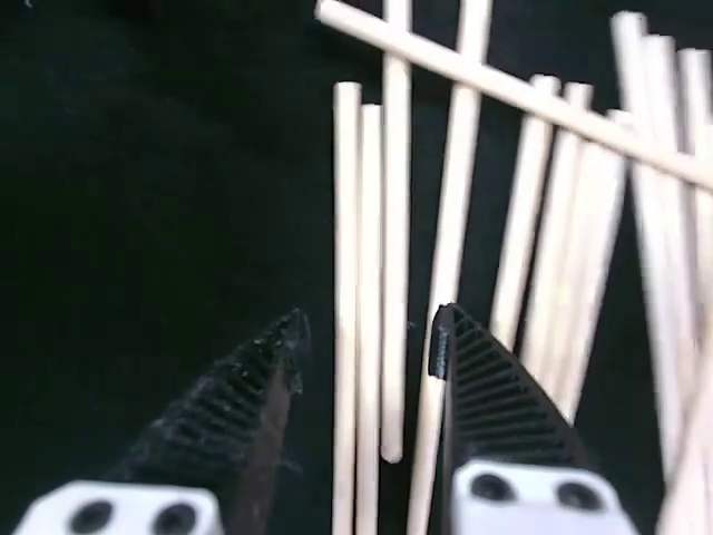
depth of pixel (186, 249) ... 5 inches
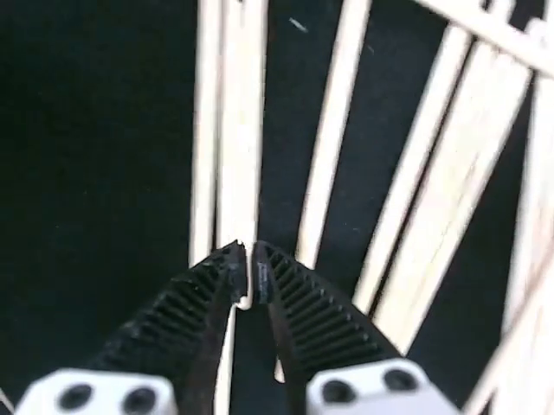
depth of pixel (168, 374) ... 3 inches
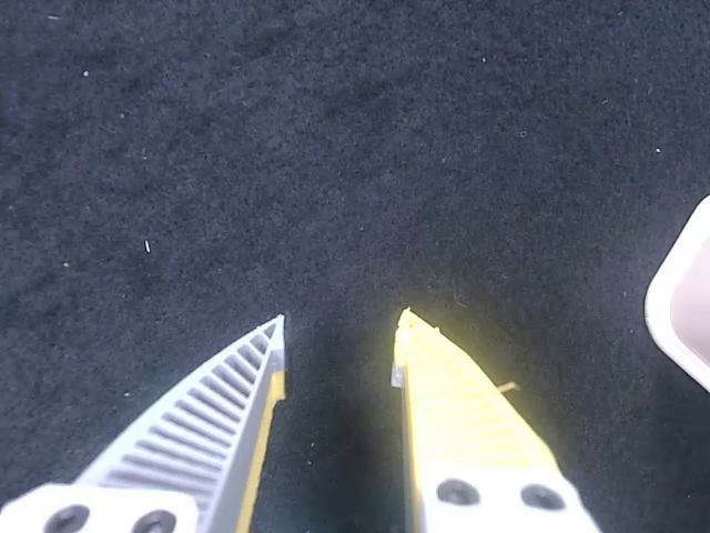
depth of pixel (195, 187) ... 6 inches
